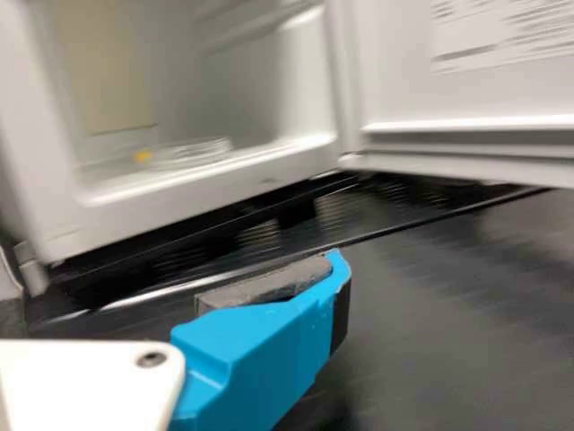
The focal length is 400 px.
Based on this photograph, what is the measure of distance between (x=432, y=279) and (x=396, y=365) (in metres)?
0.083

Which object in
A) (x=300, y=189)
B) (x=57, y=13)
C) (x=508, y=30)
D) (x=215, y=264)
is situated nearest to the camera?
(x=508, y=30)

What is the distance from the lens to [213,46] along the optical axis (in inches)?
22.58

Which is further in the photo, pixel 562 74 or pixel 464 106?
pixel 464 106

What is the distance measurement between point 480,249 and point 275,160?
0.634ft

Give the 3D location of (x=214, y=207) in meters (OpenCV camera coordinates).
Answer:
(-0.060, -0.004, 0.350)

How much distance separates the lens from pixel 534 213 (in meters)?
0.318

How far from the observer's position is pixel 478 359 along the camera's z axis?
0.580ft

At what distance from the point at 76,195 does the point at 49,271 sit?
0.062 metres

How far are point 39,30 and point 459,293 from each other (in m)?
0.550

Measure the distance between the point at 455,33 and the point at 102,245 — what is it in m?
0.294

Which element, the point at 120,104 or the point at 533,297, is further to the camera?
the point at 120,104

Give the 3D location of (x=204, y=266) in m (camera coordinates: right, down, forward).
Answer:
(-0.064, 0.043, 0.324)

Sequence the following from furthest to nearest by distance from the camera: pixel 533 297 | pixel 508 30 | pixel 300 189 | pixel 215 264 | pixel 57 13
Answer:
pixel 57 13
pixel 300 189
pixel 215 264
pixel 508 30
pixel 533 297

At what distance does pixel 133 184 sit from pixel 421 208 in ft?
0.826

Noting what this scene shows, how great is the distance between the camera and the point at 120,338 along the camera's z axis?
0.247 m

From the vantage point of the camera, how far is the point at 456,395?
0.160m

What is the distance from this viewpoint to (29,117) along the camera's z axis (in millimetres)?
245

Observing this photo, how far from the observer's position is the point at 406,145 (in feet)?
1.182

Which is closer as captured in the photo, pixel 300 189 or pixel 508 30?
pixel 508 30

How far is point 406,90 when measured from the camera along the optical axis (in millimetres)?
344

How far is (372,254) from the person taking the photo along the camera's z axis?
0.296m

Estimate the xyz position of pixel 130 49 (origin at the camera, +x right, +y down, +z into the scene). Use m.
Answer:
(-0.211, -0.224, 0.560)
